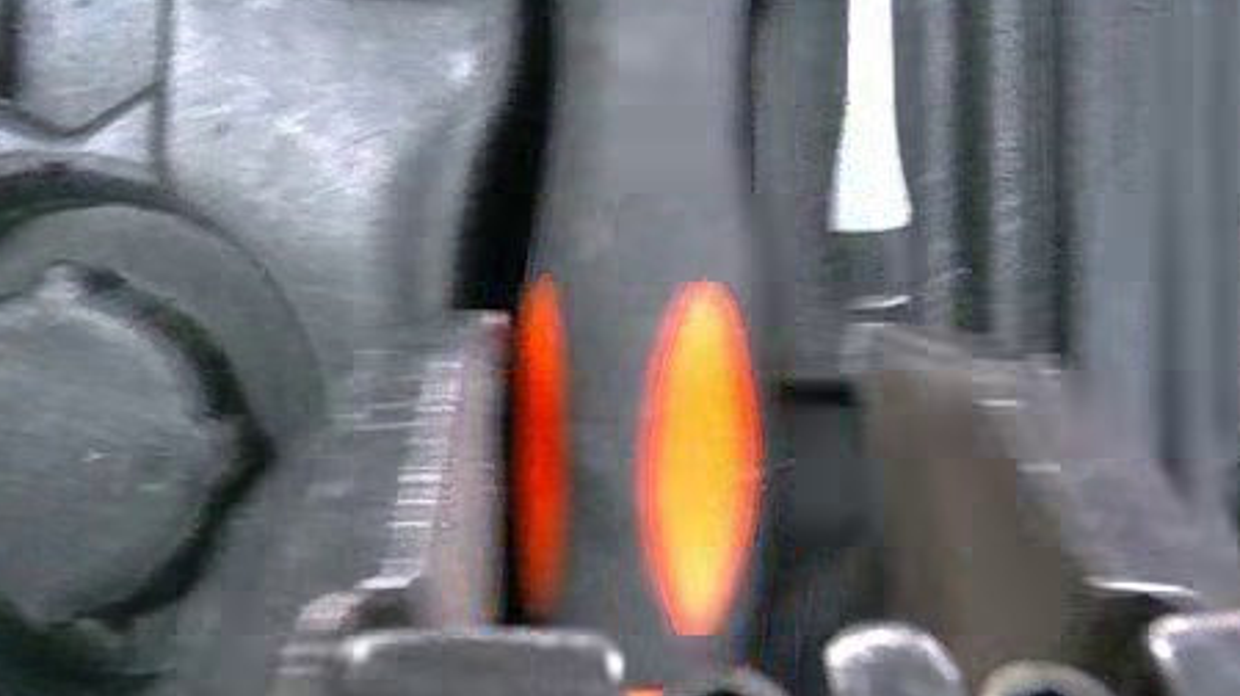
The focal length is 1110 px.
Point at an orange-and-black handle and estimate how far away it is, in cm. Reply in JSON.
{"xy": [639, 435], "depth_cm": 10.4}
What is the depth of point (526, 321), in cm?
10.9
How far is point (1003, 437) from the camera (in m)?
0.075
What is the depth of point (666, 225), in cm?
10.6
